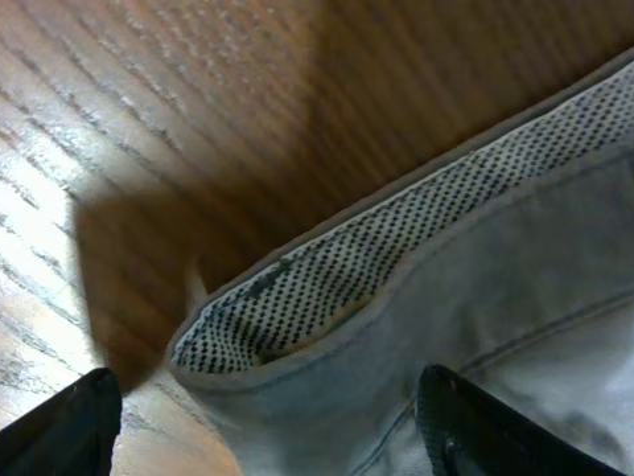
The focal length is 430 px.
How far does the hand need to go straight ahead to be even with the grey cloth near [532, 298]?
0.5 in
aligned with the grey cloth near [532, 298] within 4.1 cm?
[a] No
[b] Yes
a
